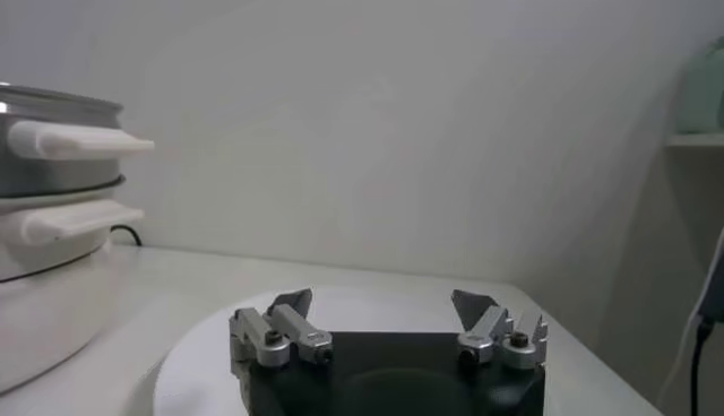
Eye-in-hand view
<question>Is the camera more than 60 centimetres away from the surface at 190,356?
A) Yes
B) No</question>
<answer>B) No</answer>
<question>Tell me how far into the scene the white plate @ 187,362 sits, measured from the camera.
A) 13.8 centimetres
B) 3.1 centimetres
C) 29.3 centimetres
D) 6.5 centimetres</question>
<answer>C) 29.3 centimetres</answer>
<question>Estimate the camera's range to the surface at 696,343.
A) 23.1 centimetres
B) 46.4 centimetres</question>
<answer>B) 46.4 centimetres</answer>
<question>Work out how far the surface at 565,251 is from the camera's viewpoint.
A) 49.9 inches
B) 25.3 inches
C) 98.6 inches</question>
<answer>B) 25.3 inches</answer>
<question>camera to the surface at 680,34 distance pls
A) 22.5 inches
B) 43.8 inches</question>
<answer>A) 22.5 inches</answer>
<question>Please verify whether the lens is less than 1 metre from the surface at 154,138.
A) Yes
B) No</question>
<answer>A) Yes</answer>
